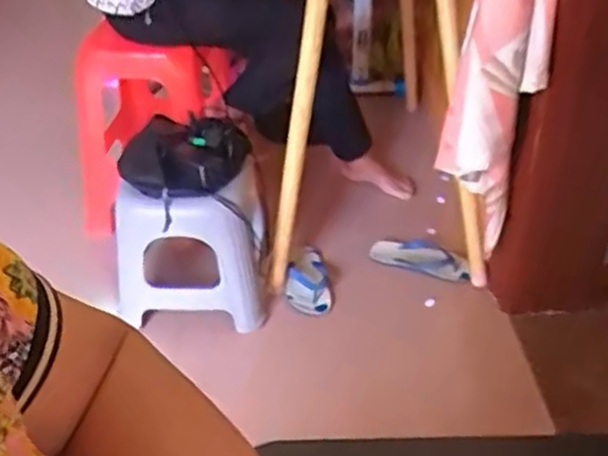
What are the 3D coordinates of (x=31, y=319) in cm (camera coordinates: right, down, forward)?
(-11.2, 3.8, 29.9)

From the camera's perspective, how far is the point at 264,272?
5.397 feet

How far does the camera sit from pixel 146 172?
1.391 meters

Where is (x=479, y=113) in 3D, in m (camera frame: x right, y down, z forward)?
(0.311, -0.203, 1.289)

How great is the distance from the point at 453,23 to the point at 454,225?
69.0 centimetres

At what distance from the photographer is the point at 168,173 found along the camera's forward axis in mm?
1421

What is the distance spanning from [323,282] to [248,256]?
25.9 centimetres

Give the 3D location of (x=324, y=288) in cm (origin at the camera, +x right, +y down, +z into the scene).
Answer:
(4.7, 13.7, 163.5)

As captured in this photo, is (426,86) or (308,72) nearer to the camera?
(308,72)

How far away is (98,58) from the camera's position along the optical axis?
5.455 feet

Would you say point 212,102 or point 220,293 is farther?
point 212,102

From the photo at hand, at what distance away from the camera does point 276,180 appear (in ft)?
5.736

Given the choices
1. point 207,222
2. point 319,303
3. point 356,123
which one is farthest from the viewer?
point 356,123

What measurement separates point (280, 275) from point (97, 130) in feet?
1.775

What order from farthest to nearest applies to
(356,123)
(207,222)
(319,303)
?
1. (356,123)
2. (319,303)
3. (207,222)

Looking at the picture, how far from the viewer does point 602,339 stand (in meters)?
1.546

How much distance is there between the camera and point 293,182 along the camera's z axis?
1581mm

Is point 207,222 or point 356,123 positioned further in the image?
point 356,123

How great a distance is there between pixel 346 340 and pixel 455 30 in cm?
69.0

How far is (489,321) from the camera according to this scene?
1.603 m

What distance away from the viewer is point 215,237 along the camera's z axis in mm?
1431

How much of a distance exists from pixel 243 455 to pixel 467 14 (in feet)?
3.809

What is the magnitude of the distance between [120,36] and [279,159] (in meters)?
0.470
